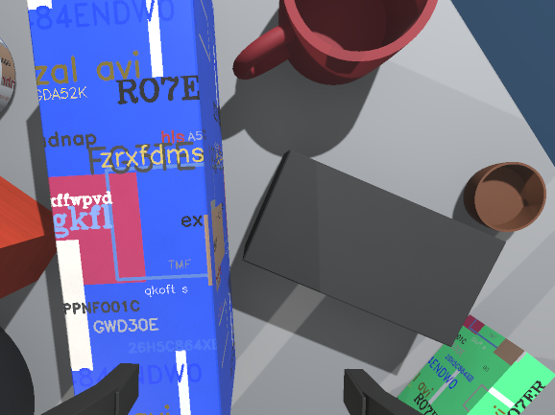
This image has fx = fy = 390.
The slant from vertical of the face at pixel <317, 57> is 0°.
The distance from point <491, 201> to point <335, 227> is 0.122 m.
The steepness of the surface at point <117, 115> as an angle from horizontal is 0°.
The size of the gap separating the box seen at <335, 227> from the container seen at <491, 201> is 0.008 m.
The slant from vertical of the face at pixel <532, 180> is 5°.
